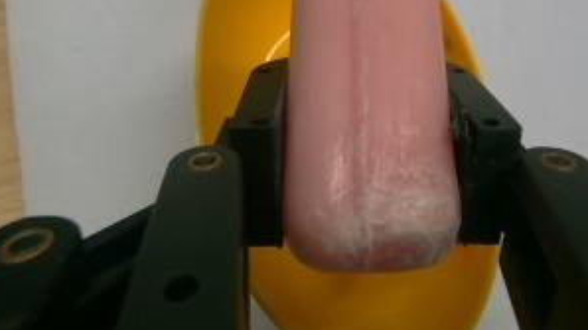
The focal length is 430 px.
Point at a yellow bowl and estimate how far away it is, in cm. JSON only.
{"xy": [421, 305], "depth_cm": 10.1}
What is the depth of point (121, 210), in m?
0.14
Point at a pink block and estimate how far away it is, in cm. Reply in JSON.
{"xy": [371, 198], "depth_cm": 7.8}
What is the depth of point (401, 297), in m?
0.10
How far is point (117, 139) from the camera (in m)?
0.15
